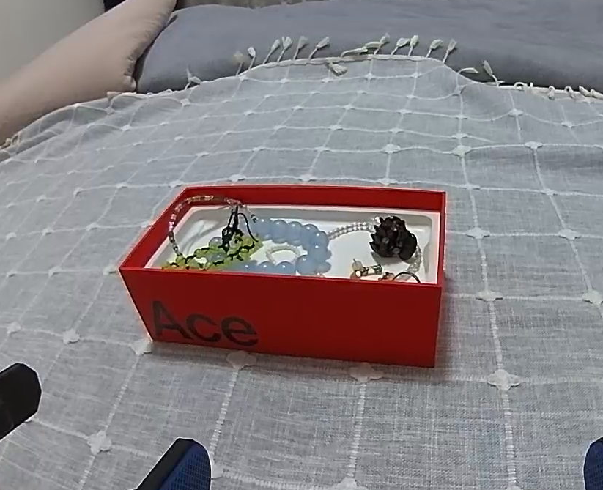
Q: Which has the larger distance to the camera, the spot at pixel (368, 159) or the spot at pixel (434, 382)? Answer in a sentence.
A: Of the spot at pixel (368, 159) and the spot at pixel (434, 382), the more remote from the camera is the spot at pixel (368, 159).
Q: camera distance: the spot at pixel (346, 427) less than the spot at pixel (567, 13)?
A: yes
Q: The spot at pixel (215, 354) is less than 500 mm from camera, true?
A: yes
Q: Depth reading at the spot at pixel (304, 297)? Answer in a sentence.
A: The spot at pixel (304, 297) is at a depth of 221 mm.
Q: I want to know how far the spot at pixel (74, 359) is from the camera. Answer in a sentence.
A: The distance from the camera to the spot at pixel (74, 359) is 277 mm.
